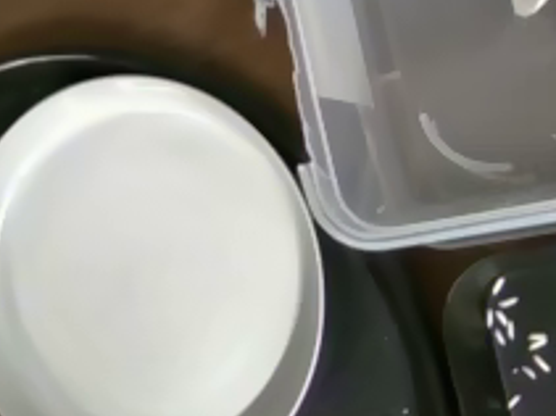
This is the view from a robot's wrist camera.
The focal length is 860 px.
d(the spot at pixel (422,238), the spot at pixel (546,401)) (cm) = 11.4
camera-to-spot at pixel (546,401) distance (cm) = 33.6
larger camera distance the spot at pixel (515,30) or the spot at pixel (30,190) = spot at pixel (30,190)
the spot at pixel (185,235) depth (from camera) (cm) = 38.0
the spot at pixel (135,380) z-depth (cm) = 39.1
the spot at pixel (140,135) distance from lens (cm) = 38.5
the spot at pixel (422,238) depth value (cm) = 25.8
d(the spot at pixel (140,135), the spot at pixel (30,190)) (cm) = 6.5
